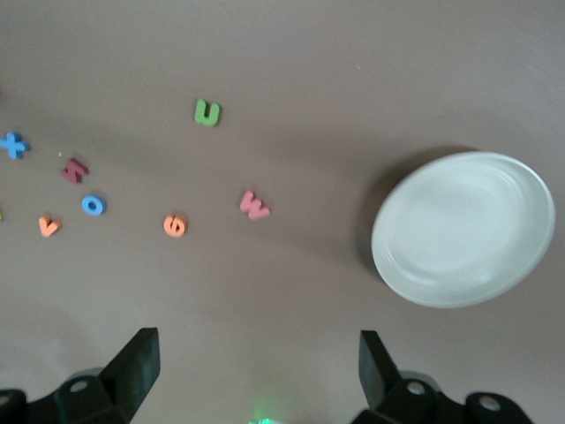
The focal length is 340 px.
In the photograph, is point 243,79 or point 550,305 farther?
point 550,305

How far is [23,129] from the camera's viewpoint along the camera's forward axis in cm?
37.7

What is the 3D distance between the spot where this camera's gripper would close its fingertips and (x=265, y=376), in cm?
42.0

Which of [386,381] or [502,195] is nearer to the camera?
[386,381]

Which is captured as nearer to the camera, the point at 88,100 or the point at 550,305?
the point at 88,100

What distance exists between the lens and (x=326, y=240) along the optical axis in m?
0.423

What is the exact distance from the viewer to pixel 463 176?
374 mm

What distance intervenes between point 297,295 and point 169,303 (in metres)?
0.181

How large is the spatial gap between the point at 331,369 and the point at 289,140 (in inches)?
14.09

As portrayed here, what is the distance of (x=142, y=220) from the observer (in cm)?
42.1

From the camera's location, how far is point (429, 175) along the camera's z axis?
37.3cm

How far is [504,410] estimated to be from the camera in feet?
0.303

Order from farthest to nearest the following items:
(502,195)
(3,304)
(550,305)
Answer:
(3,304) → (550,305) → (502,195)

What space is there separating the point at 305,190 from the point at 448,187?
16.0 cm

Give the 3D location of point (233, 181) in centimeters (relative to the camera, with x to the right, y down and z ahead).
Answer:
(-5.9, -3.7, 39.4)

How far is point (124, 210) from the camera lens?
1.367ft

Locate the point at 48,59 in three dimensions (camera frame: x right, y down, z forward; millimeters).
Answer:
(-240, -157, 345)

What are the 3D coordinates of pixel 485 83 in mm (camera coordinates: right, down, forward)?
(200, -129, 337)

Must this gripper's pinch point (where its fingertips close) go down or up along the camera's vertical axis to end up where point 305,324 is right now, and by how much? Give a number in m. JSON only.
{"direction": "down", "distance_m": 0.098}

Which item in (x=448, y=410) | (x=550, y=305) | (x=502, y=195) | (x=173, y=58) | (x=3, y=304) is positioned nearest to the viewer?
(x=448, y=410)

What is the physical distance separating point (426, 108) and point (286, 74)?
148 mm

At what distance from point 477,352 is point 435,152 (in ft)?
1.038

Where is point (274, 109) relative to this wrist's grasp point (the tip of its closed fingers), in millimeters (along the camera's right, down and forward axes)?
(0, -169, 194)

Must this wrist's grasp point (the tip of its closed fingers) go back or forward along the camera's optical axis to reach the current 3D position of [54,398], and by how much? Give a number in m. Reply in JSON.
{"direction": "back", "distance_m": 0.060}

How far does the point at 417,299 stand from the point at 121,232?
384 millimetres

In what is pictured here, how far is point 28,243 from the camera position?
0.442 metres

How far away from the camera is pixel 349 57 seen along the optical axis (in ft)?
1.092
